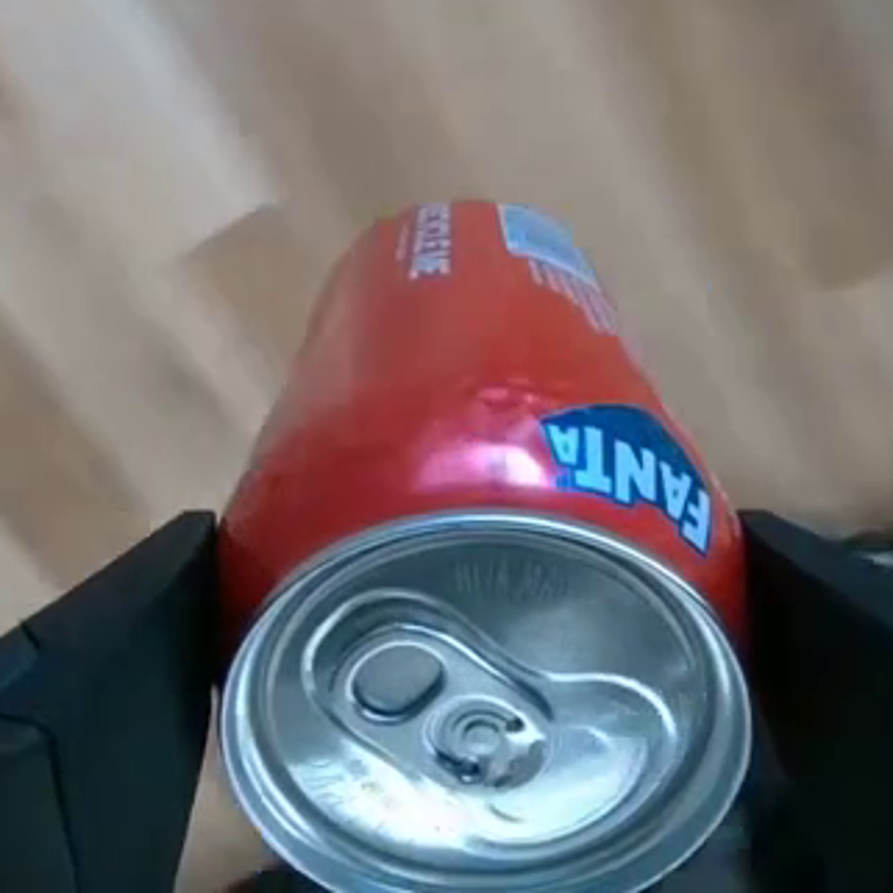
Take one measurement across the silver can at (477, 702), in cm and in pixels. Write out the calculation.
True size ~ 5.0 cm
Opposite edges: (223, 702), (746, 702)
Apparent size = 746 - 223 = 523 px
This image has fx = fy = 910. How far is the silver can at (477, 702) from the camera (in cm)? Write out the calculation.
Depth = focal length * true size / apparent size = 910 * 5.0 / 523 = 8.7 cm
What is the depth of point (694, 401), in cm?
28.4
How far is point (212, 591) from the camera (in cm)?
9.2
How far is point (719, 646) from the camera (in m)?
0.083
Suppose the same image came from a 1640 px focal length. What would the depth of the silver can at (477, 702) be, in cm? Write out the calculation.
Depth = focal length * true size / apparent size = 1640 * 5.0 / 523 = 15.7 cm
